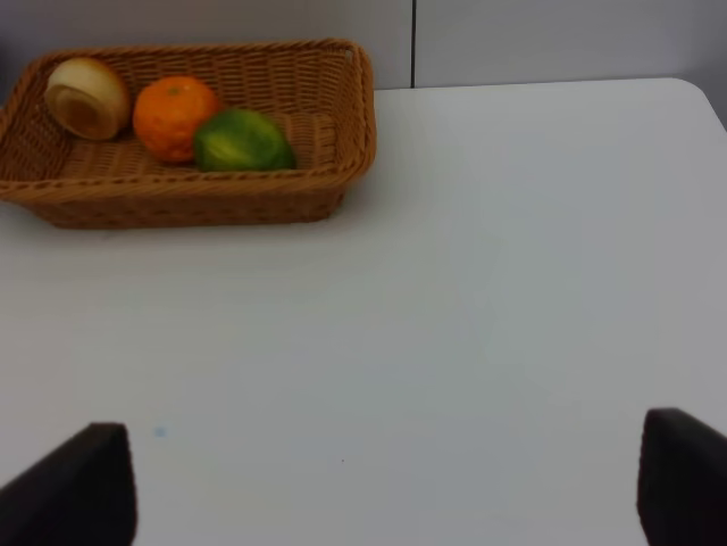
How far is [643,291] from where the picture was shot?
1.592 ft

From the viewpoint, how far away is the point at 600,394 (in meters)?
0.430

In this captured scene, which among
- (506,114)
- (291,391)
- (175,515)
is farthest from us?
(506,114)

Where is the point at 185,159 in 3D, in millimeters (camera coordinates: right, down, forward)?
(-145, -97, 568)

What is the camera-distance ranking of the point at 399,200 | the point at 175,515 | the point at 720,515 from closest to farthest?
1. the point at 720,515
2. the point at 175,515
3. the point at 399,200

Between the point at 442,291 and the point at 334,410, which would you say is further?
the point at 442,291

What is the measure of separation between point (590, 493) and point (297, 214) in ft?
0.936

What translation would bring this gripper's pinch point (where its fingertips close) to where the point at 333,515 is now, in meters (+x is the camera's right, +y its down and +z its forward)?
(-0.020, 0.102, 0.264)

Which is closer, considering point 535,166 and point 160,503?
point 160,503

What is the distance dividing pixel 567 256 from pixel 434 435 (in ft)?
0.599

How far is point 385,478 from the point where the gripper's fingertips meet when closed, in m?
0.290

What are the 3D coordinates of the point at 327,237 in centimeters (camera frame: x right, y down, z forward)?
(-2.6, -3.2, 53.5)

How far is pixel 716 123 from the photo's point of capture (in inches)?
24.18

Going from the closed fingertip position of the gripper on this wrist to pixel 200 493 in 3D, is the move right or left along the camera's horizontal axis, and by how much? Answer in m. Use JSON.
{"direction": "left", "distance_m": 0.097}

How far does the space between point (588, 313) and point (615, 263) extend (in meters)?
0.055

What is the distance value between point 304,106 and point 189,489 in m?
0.369

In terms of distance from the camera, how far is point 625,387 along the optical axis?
43.3cm

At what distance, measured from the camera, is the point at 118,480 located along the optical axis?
0.113 metres

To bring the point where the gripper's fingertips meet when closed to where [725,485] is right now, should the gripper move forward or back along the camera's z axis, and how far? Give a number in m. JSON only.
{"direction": "back", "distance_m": 0.026}

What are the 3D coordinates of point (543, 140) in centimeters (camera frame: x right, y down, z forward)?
(16.1, -12.1, 60.7)

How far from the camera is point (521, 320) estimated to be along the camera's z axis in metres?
0.472

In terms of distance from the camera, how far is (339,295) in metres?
0.494

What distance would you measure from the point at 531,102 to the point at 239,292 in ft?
1.108

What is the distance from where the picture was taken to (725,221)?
20.85 inches

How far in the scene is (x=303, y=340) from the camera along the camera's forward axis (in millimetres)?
467

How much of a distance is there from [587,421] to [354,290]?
0.180 metres

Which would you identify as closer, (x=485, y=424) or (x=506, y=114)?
(x=485, y=424)
